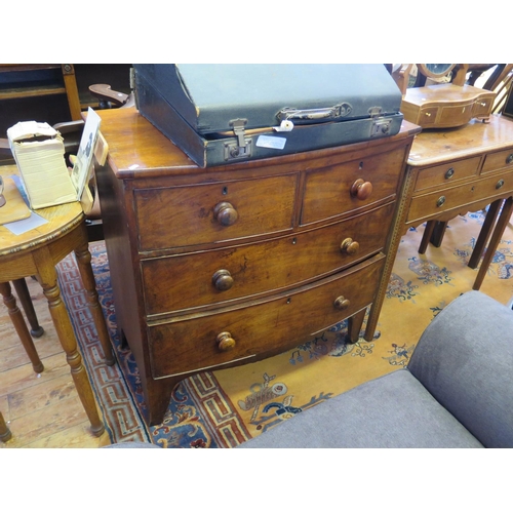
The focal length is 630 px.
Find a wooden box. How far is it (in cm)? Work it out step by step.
Pixel: (446, 105)
Edges: (401, 108), (492, 103)
Span in the image = √((492 − 401)² + (108 − 103)²) = 91 px
Actual span ≈ 35.2 cm
Distance = focal length × actual span / span in the image = 630 × 35.2 / 91 = 243.7 cm
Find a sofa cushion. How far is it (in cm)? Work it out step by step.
Pixel: (372, 419)
Edges: (241, 445), (450, 415)
Span in the image = √((450 − 241)² + (445 − 415)²) = 211 px
Actual span ≈ 56.0 cm
Distance = focal length × actual span / span in the image = 630 × 56.0 / 211 = 167.2 cm
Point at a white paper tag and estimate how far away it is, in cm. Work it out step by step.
Pixel: (271, 142)
Edges: (257, 141), (284, 144)
Span in the image = √((284 − 257)² + (144 − 141)²) = 27 px
Actual span ≈ 7.3 cm
Distance = focal length × actual span / span in the image = 630 × 7.3 / 27 = 170.3 cm
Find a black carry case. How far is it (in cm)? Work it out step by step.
Pixel: (267, 107)
Edges: (137, 107), (398, 107)
Span in the image = 398 − 137 = 261 px
Actual span ≈ 68.5 cm
Distance = focal length × actual span / span in the image = 630 × 68.5 / 261 = 165.3 cm
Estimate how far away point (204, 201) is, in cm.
167.7
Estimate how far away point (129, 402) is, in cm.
225.8
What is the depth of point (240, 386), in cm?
236.8
